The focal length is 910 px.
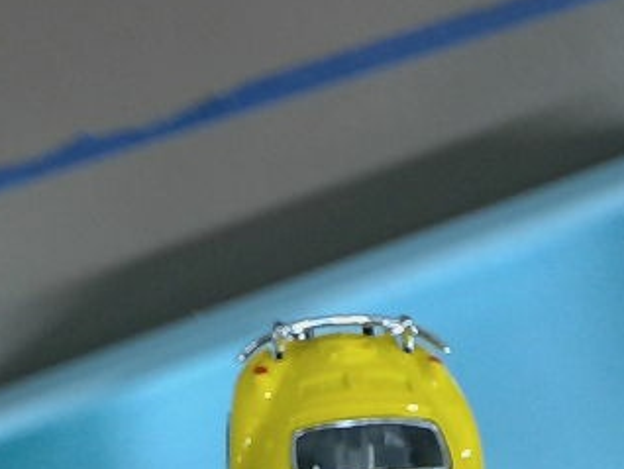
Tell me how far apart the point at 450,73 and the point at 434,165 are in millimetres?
33

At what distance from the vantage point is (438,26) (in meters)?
0.32

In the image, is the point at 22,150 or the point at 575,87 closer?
the point at 22,150

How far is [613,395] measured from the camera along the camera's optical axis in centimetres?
33.9

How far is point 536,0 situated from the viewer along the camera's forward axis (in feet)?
1.06

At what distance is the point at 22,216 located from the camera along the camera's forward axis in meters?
0.31

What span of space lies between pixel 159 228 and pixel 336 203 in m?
0.06

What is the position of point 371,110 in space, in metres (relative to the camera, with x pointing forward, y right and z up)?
(0.319, 0.021, 0.044)

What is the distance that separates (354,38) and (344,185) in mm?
52

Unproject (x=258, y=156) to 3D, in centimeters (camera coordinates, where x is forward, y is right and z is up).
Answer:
(31.6, -1.9, 2.8)

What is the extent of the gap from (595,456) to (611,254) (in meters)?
0.07

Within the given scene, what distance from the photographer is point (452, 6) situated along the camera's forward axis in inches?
12.58

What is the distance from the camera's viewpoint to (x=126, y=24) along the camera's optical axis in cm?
30.8

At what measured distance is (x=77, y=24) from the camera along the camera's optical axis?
1.003 ft

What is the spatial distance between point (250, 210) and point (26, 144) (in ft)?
0.26

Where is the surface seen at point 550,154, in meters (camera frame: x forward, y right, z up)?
(0.329, 0.086, 0.029)

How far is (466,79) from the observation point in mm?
323

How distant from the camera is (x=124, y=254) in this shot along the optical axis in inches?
12.42

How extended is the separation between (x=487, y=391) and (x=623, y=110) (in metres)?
0.11
